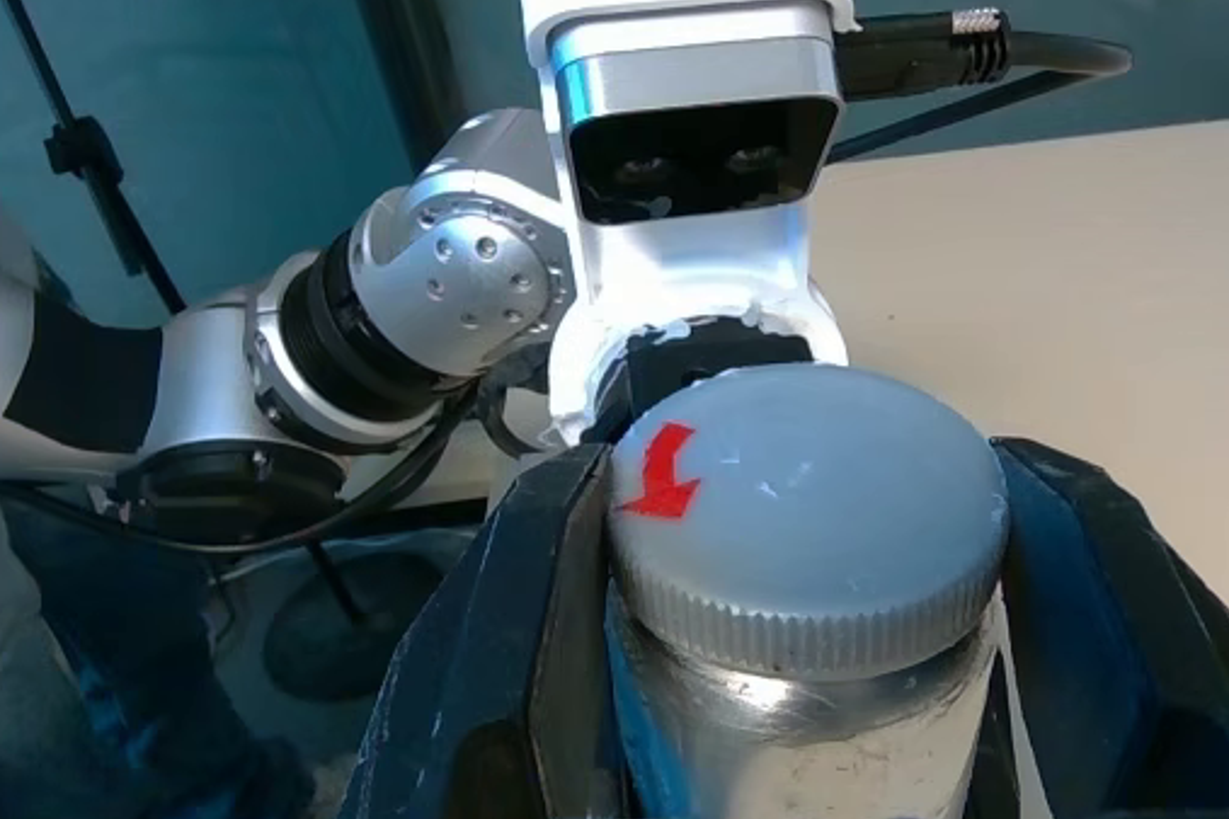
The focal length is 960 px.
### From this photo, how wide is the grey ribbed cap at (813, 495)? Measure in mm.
48 millimeters.

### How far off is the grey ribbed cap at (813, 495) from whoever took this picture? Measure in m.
0.118 meters.

